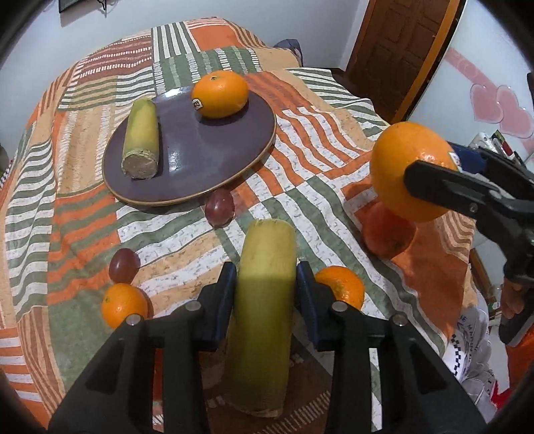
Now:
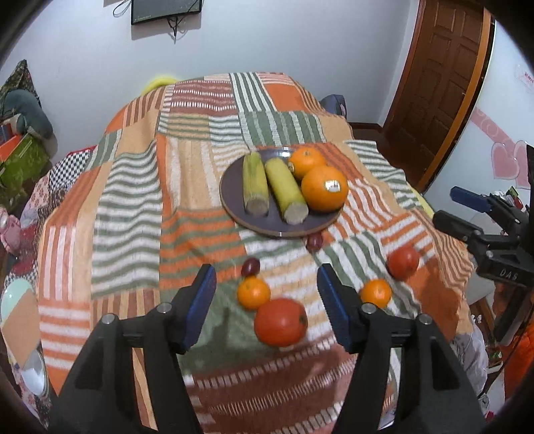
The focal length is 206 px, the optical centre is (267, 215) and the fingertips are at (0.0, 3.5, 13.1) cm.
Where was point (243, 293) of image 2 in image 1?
[104, 309]
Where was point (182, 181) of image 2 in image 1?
[68, 159]
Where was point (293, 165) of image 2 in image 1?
[199, 100]
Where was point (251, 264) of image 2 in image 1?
[121, 260]
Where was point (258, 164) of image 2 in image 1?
[141, 108]
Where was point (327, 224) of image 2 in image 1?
[242, 172]
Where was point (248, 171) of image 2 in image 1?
[129, 122]
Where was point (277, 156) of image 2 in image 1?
[180, 94]
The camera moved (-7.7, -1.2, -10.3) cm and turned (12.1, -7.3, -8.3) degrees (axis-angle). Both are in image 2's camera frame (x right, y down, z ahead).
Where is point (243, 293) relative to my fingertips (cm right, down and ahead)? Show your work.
Match in image 1: (104, 309)
Lens distortion: too large to triangulate
Estimated depth ≈ 19.1 cm
Right of the camera ≈ -2.4 cm
Down from the camera ≈ 7.7 cm
Offset = (right, down, depth) - fingertips = (-2.4, 7.7, 19.1) - (0.0, 3.5, 13.1) = (-2.4, 4.2, 6.0) cm
Between the fingers? no
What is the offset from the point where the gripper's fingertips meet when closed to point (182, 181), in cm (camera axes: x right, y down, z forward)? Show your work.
Match in image 1: (68, 159)
Lens distortion: too large to triangulate
Estimated depth ≈ 29.6 cm
Right of the camera ≈ -13.2 cm
Down from the camera ≈ -5.3 cm
Offset = (right, down, depth) - fingertips = (-13.2, -5.3, 29.6) - (0.0, 3.5, 13.1) = (-13.2, -8.8, 16.5) cm
Between the fingers? no
